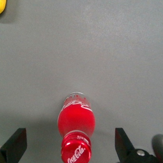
1. How far is the fingertip position from the bottle at (75, 139)?
(1) 5.3cm
(2) 2.6cm
(2) 2.6cm
